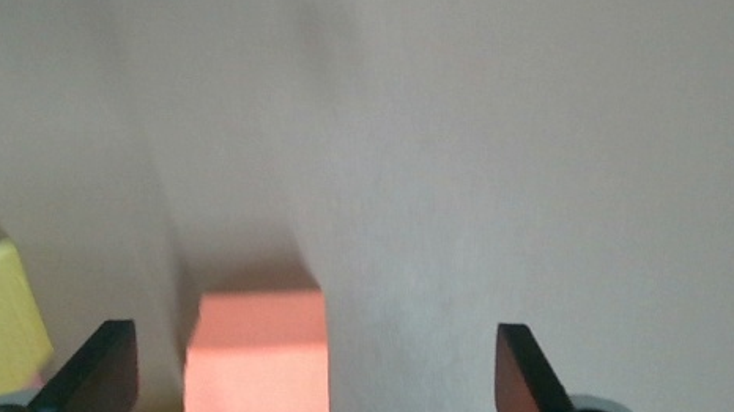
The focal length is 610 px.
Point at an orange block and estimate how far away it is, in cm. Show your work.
Pixel: (257, 365)
Edges: (184, 386), (326, 382)
Apparent size = √((326 - 184)² + (386 - 382)²) = 142 px
Actual size ≈ 5.8 cm
Distance = focal length × actual size / apparent size = 610 × 5.8 / 142 = 24.9 cm
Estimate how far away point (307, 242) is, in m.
0.31
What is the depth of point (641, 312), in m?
0.33
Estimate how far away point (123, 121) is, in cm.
29.5
